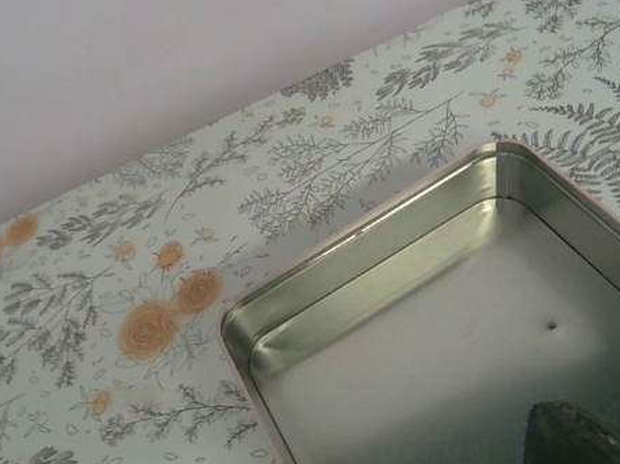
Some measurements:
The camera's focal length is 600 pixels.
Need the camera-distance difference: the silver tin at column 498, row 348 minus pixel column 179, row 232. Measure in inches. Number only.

-3.5

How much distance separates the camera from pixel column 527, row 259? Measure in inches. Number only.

13.4

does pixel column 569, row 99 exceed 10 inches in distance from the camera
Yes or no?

Yes.

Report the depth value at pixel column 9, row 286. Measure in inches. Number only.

16.6

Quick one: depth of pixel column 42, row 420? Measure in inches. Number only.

14.0

